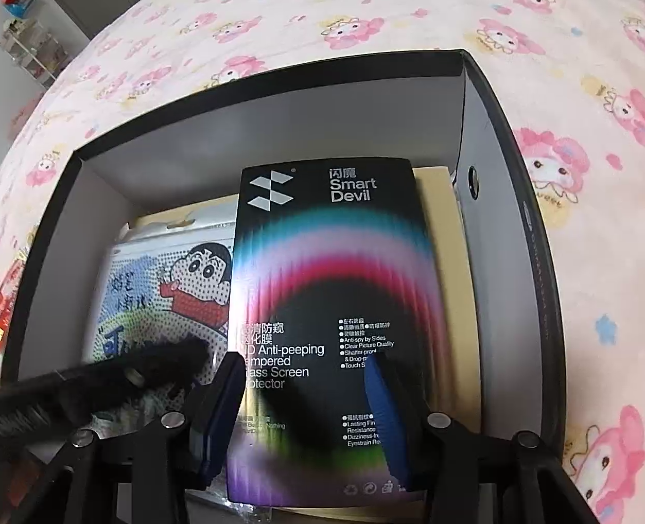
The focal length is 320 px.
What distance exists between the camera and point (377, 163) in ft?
0.58

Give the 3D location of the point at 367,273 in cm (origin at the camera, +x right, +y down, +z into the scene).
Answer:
(2.1, 0.5, 15.1)

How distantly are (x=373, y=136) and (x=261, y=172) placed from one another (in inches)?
2.91

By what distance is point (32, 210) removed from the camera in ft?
1.15

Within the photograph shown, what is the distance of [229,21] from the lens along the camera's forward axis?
42.2 centimetres

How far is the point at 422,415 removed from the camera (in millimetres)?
78

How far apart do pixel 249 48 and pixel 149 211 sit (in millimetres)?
262

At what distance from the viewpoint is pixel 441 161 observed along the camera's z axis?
202 millimetres

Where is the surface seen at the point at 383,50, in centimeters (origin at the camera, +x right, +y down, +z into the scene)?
(6.9, -23.1, 28.8)

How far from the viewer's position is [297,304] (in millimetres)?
147

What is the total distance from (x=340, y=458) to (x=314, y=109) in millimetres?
184

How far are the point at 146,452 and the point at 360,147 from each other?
19.8 centimetres

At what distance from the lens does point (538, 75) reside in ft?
0.73

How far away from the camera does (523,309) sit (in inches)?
4.02

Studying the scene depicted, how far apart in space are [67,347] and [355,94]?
276mm

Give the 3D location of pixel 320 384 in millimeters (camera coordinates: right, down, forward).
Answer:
(0, 53, 132)

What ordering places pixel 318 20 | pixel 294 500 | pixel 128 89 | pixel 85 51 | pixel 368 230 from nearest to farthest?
pixel 294 500
pixel 368 230
pixel 318 20
pixel 128 89
pixel 85 51

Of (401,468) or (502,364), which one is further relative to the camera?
(502,364)

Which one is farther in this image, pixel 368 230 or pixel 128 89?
pixel 128 89

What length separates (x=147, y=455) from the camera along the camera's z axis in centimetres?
5.6

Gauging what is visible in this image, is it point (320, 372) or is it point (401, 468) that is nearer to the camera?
point (401, 468)

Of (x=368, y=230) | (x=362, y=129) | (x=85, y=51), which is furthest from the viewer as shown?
(x=85, y=51)

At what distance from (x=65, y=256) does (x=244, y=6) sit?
534 millimetres
